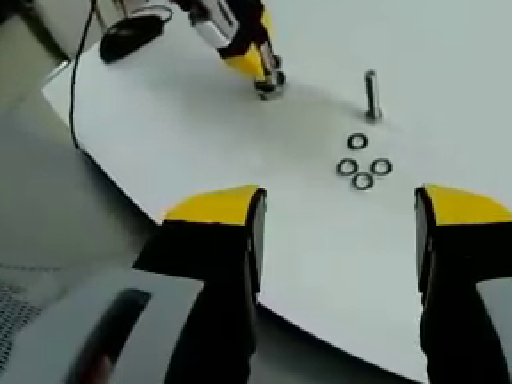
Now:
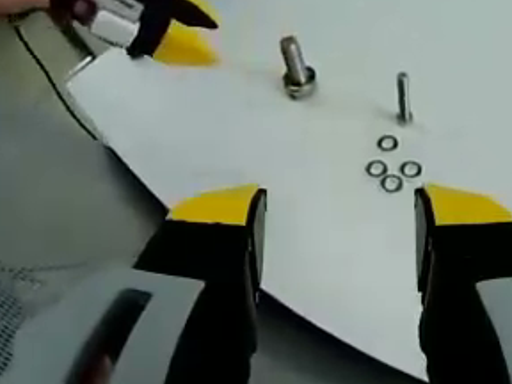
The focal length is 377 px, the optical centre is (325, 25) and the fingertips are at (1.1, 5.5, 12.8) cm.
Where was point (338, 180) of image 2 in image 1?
[308, 178]
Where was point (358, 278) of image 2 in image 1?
[335, 277]
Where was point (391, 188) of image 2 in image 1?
[362, 186]
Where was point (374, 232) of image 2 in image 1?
[349, 230]
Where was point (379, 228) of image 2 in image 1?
[354, 226]
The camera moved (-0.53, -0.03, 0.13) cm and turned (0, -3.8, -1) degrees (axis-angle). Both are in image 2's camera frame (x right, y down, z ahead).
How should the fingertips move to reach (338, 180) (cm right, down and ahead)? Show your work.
Match in image 1: (308, 178)
Lens distortion: small
Without the rotation = (308, 178) rotated by (0, 3.8, 1) degrees = (330, 178)
Parallax in x = 330 − 338 = -8 px, too small to triangulate
Depth ≈ 30.1 cm
Right of the camera ≈ 1.1 cm
Down from the camera ≈ 13.2 cm
Offset = (right, down, depth) − fingertips = (1.1, 13.2, 30.1) − (1.1, 5.5, 12.8) = (0.0, 7.7, 17.3) cm
Is that point where the fingertips would close? no
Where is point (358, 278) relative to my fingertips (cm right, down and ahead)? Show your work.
Match in image 1: (335, 277)
Lens distortion: too large to triangulate
Depth ≈ 22.6 cm
Right of the camera ≈ 2.3 cm
Down from the camera ≈ 18.2 cm
Offset = (right, down, depth) − fingertips = (2.3, 18.2, 22.6) − (1.1, 5.5, 12.8) = (1.2, 12.7, 9.8) cm
Is that point where the fingertips would close? no
